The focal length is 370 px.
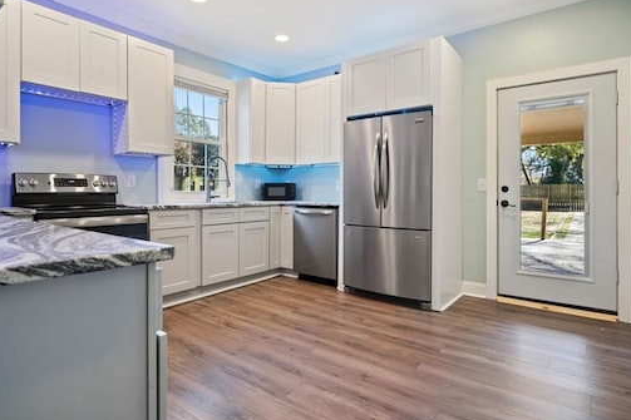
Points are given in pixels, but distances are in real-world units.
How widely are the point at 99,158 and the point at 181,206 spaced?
0.85m

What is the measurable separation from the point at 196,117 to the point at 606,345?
4.09 metres

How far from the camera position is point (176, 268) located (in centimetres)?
323

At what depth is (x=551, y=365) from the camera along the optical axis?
7.19ft

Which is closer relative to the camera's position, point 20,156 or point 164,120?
point 20,156

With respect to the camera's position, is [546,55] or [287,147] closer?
[546,55]

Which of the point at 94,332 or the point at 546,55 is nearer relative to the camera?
the point at 94,332

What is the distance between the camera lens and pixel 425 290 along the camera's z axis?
3.18m

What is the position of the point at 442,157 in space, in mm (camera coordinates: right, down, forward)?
(1070, -450, 3143)

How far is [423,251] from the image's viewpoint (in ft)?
10.5

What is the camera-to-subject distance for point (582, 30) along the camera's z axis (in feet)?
9.84

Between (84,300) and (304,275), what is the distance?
11.3ft

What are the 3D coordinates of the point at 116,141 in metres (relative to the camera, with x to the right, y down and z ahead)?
(-1.78, -0.62, 3.30)

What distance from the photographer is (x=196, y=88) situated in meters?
4.06

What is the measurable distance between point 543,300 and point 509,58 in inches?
85.0

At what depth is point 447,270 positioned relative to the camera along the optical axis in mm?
3292

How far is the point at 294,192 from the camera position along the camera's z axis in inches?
188

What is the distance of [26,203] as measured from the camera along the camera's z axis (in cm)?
278

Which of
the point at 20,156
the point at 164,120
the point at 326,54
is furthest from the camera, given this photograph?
the point at 326,54

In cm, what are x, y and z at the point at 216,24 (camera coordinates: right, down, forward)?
(-96, -180, 354)

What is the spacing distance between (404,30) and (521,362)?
3.10m

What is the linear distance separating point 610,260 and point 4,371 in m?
3.67

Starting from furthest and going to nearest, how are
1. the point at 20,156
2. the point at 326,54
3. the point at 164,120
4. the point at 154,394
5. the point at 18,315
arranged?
the point at 326,54
the point at 164,120
the point at 20,156
the point at 154,394
the point at 18,315
